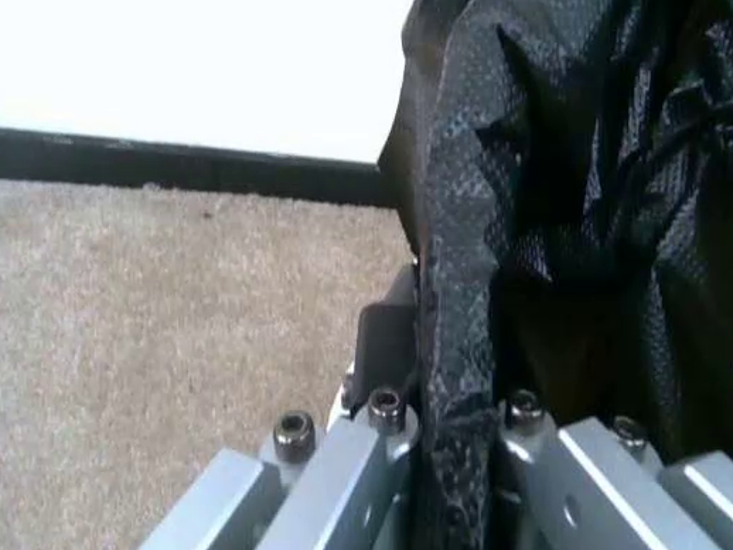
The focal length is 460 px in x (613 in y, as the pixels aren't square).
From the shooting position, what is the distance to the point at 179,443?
0.430 metres

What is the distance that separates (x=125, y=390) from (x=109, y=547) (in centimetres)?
11.3

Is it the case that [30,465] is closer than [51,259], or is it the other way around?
[30,465]

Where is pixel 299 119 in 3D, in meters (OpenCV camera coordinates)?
(-0.077, -0.134, 0.538)

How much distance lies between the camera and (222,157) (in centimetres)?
56.2

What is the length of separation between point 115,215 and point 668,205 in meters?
0.570

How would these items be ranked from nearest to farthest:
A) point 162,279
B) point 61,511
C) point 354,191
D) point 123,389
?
point 61,511
point 123,389
point 162,279
point 354,191

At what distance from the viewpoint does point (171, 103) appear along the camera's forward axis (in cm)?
51.4

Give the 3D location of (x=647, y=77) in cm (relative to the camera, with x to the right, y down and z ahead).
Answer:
(7.3, -3.9, 11.7)

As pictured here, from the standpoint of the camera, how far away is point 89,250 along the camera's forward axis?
51.8 cm

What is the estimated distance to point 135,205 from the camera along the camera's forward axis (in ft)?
1.842

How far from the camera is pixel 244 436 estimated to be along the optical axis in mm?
443

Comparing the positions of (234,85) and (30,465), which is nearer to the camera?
(30,465)

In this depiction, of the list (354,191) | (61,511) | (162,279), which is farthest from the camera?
(354,191)

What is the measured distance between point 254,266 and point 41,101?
0.829 ft

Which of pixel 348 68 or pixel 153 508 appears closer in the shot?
pixel 153 508

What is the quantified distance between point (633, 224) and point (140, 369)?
1.503 feet

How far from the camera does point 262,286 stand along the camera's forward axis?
1.761 feet

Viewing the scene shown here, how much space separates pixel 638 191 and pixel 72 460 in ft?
1.505

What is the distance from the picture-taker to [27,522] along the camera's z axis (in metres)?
0.376

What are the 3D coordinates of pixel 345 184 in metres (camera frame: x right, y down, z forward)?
(-0.026, -0.087, 0.600)

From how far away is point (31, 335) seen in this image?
0.459 metres

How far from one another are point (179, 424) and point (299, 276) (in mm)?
183
